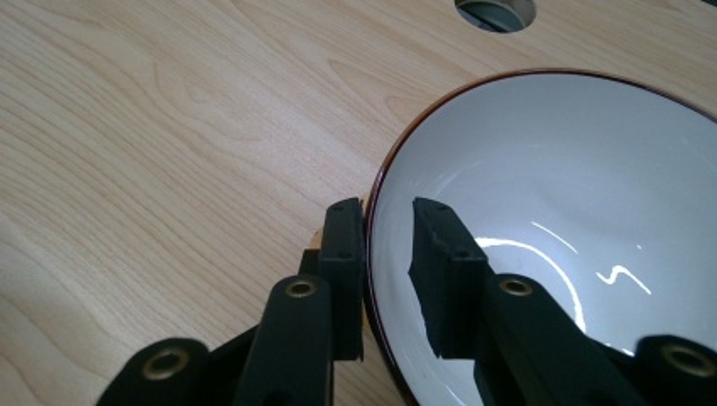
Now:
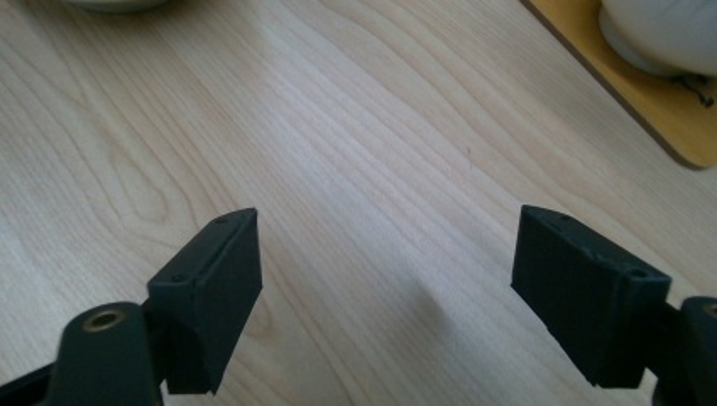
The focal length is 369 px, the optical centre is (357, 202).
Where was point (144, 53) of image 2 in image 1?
out of view
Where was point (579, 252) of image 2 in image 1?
on the gripper
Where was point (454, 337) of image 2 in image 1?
out of view
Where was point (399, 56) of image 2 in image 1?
out of view
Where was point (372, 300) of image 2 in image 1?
out of view
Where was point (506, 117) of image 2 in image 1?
out of view
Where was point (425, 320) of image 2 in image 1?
out of view
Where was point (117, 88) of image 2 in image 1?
out of view
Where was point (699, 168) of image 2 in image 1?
out of view
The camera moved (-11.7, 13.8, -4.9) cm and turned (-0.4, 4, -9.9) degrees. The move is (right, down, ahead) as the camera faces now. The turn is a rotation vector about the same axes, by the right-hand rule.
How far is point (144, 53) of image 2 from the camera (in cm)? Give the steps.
Same point in image 1: out of view, so can't triangulate
Depth ≈ 14.5 cm
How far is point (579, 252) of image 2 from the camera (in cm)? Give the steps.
Same point in image 1: it moves with the camera, so can't triangulate
Depth ≈ 7.2 cm
